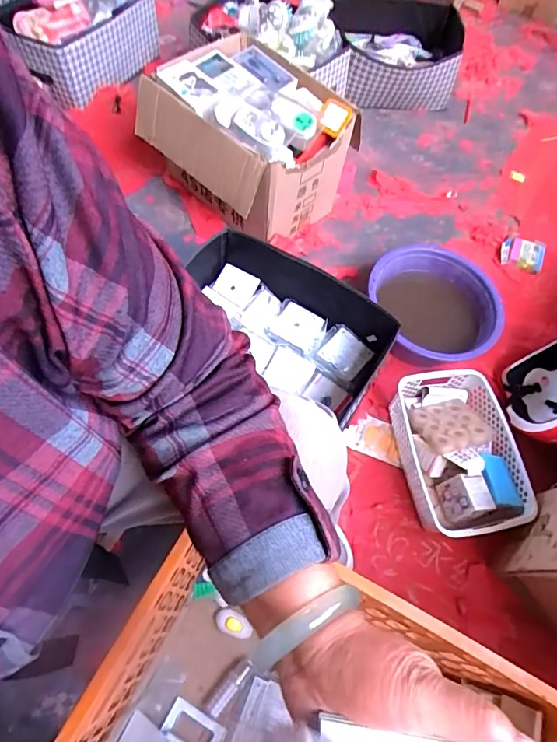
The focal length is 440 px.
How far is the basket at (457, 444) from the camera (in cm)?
83.2
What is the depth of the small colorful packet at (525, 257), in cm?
114.3
